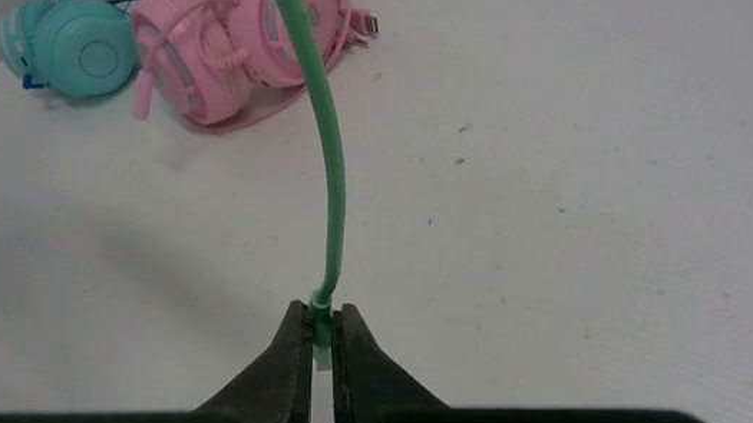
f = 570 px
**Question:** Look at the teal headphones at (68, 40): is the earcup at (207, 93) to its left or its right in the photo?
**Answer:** Right

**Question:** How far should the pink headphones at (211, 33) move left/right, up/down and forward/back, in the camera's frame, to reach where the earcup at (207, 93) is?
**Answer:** Left 0.3 inches; down 1.4 inches; forward 0.7 inches

